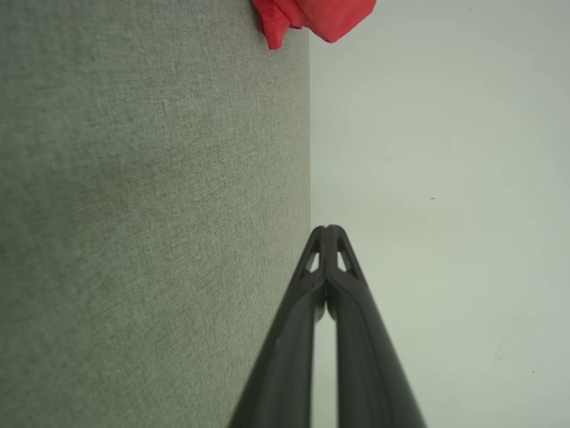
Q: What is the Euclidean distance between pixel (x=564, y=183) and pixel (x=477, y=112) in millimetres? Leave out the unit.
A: 165
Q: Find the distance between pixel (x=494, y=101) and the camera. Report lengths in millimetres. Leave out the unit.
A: 366
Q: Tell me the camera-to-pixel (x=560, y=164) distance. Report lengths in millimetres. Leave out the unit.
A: 359
